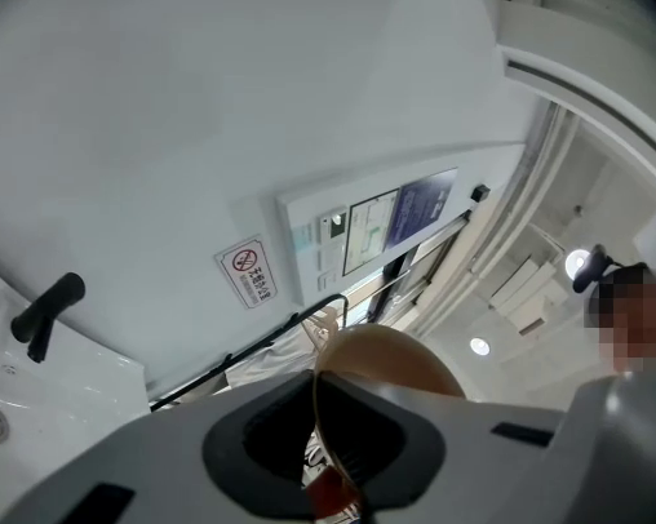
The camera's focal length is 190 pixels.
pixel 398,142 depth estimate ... 0.526 m.
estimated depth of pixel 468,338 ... 4.302 m.
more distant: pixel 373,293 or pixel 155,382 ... Pixel 373,293.
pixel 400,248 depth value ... 0.913 m.
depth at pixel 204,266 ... 0.388 m.
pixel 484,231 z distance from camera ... 2.852 m.
